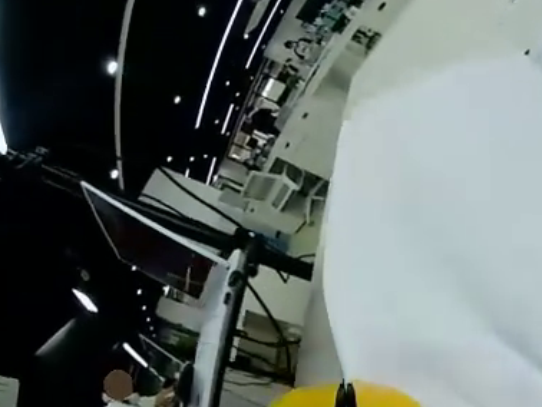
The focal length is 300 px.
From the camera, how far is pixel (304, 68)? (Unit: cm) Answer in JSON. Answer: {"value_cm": 550.5}
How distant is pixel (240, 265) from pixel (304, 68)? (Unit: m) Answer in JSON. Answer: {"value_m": 5.848}
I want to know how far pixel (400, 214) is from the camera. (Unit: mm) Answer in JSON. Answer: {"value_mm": 301}
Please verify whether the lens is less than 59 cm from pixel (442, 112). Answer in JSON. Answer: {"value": true}
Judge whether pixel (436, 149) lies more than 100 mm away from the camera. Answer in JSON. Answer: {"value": true}
